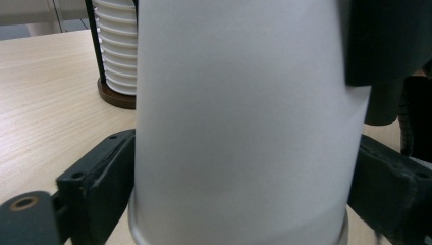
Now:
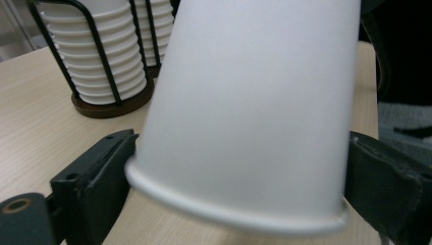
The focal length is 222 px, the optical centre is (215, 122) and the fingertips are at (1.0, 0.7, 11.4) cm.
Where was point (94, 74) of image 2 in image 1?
[128, 63]
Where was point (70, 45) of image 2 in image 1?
[112, 31]
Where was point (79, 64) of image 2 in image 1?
[116, 51]
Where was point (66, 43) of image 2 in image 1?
[109, 28]
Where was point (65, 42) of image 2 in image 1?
[108, 27]
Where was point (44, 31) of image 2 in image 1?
[90, 13]
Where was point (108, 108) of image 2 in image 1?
[132, 99]
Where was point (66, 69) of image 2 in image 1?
[101, 54]
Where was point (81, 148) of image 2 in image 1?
[98, 133]
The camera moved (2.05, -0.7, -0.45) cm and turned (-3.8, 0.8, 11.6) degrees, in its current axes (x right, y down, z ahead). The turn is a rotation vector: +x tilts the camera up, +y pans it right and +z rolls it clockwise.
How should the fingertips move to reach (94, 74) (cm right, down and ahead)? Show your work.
In image 1: (128, 63)
Lens distortion: small
With the camera's turn undone = (128, 63) rotated by (3.8, -0.8, -11.6) degrees = (111, 66)
Parallax in x = 111 - 94 = 17 px
Pixels from centre = 111 - 215 = -104 px
Depth = (focal length × move right - pixels from centre × move ahead) / parallax = (222 × 2.05 - (-104) × (-0.45)) / 17 = (455.1 - 46.8) / 17 = 408.3 / 17 = 24.0 cm
Right of the camera ≈ -13.3 cm
Down from the camera ≈ -5.3 cm
From the fingertips = (right, down, depth) - fingertips = (-13.3, -5.3, 24.0) - (1.0, 0.7, 11.4) = (-14.3, -6.0, 12.6) cm
Between the fingers? no
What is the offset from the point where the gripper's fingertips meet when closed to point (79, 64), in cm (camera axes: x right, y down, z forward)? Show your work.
In image 1: (116, 51)
Lens distortion: small
With the camera's turn undone = (116, 51) rotated by (3.8, -0.8, -11.6) degrees = (96, 56)
Parallax in x = 96 - 79 = 17 px
Pixels from centre = 96 - 215 = -119 px
Depth = (focal length × move right - pixels from centre × move ahead) / parallax = (222 × 2.05 - (-119) × (-0.45)) / 17 = (455.1 - 53.55) / 17 = 401.55 / 17 = 23.6 cm
Right of the camera = (x - centre x) × depth / focal length = (79 - 215) × 23.6 / 222 = -14.5 cm
Down from the camera = (y - centre y) × depth / focal length = (64 - 122) × 23.6 / 222 = -6.2 cm
From the fingertips = (right, down, depth) - fingertips = (-14.5, -6.2, 23.6) - (1.0, 0.7, 11.4) = (-15.5, -6.9, 12.2) cm
Between the fingers? no
